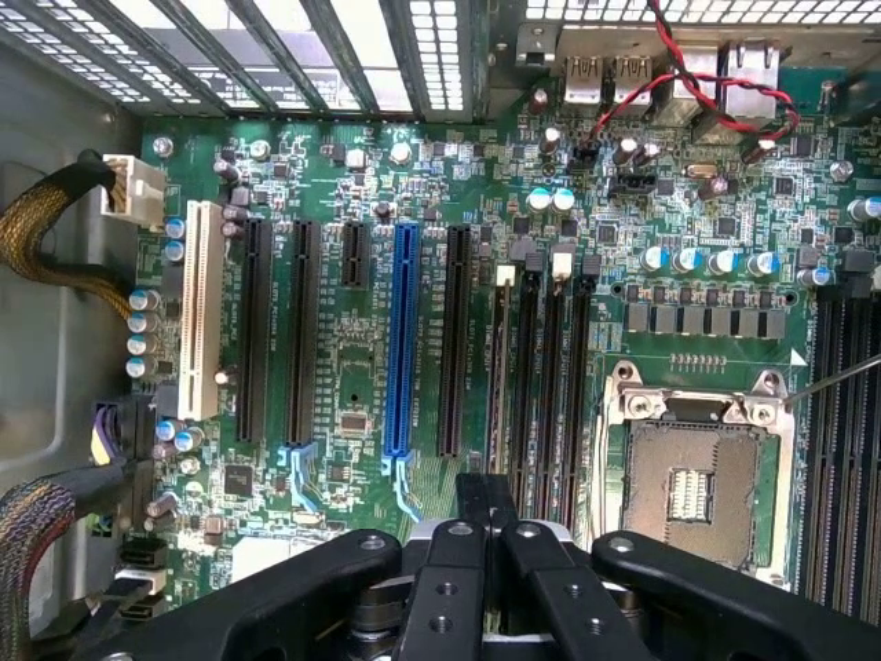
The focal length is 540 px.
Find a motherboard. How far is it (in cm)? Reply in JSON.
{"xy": [383, 309], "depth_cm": 22.1}
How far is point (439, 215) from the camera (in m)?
0.218
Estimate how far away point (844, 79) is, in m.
0.199
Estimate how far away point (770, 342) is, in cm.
21.0
